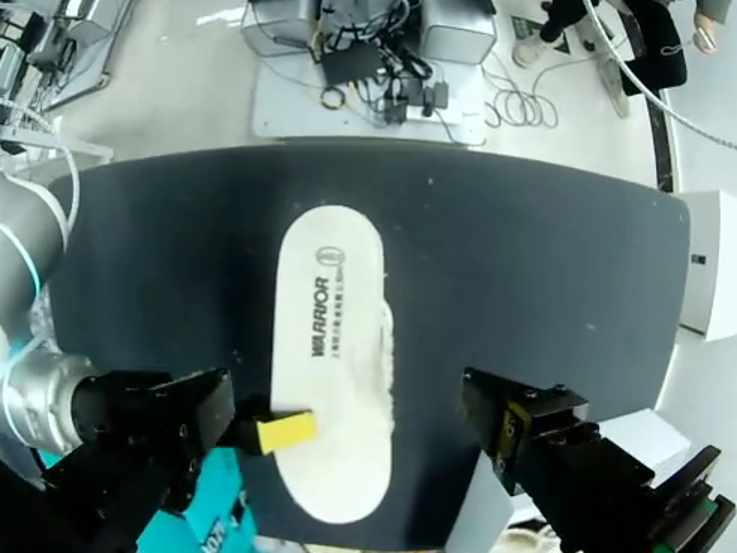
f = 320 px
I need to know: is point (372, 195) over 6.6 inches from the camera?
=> Yes.
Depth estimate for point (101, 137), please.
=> About 40.0 inches.
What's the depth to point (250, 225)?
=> About 13.8 inches.
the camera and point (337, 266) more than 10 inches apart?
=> No.
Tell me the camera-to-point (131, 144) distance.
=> About 40.5 inches.
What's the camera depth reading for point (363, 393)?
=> About 7.9 inches.
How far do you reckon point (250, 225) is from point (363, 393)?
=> About 9.6 inches.
